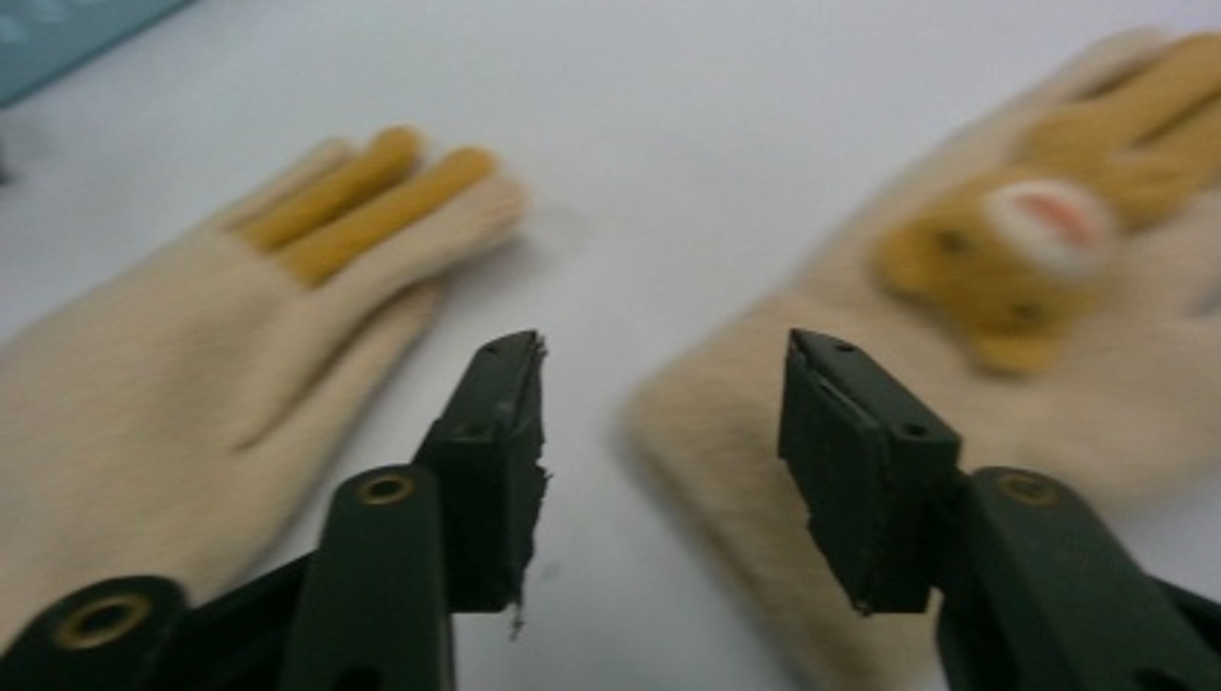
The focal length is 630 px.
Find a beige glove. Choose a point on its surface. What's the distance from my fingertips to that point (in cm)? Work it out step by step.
Where the fingertips would meet: at (658, 393), depth ≈ 11.2 cm
Beige glove: at (188, 384), depth ≈ 13.8 cm
Forward = object depth - fingertip depth = 13.8 - 11.2 = 2.6 cm
Right of the fingertips ≈ -10.3 cm
Down from the fingertips ≈ 0.0 cm
Distance = √(forward² + right² + down²) = √(2.6² + (-10.3)² + 0.0²) = 10.6 cm
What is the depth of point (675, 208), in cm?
17.6
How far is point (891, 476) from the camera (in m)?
0.068
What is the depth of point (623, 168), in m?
0.187
